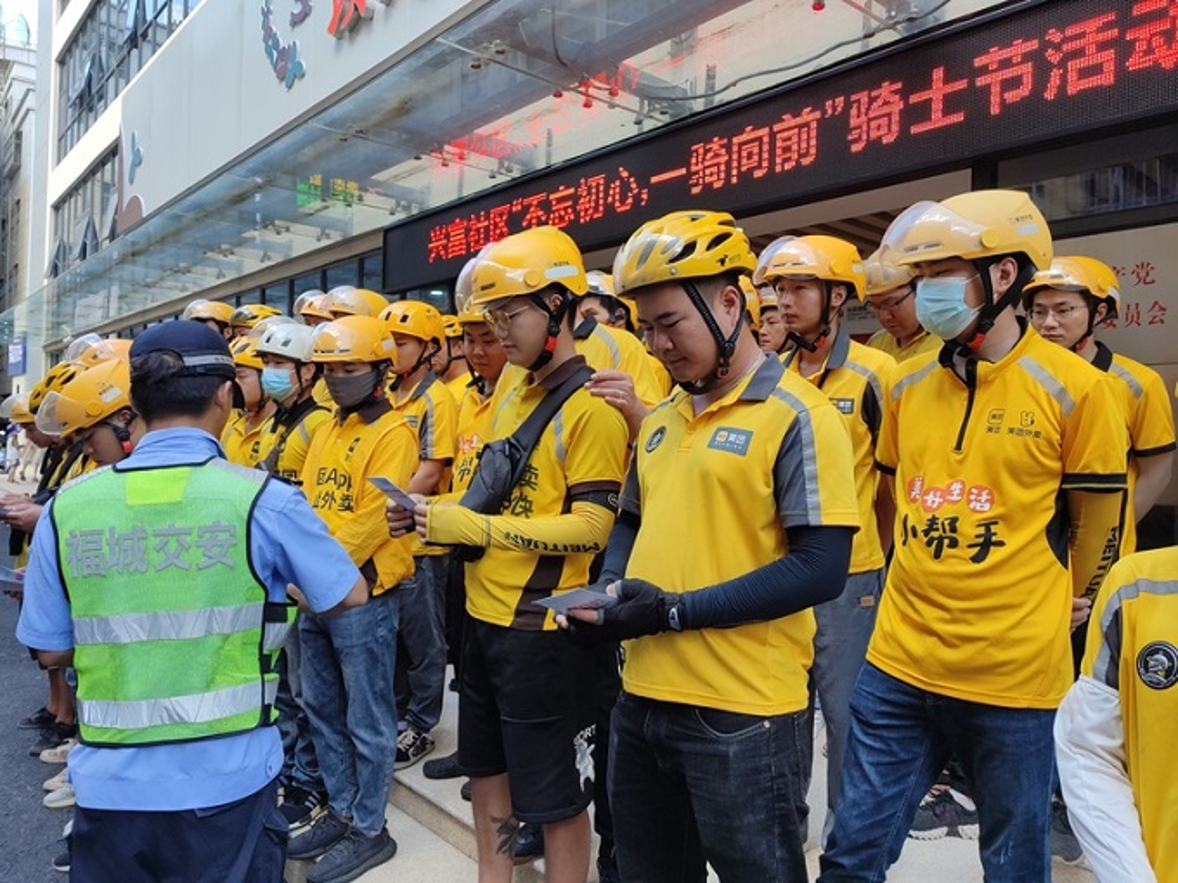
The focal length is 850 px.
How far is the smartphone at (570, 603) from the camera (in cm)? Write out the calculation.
Opposite edges: (539, 606), (614, 595)
Real size across the view ≈ 13.0 cm
Size in the image = √((614 − 539)² + (606 − 595)²) = 76 px
Distance = focal length × real size / size in the image = 850 × 13.0 / 76 = 145.4 cm
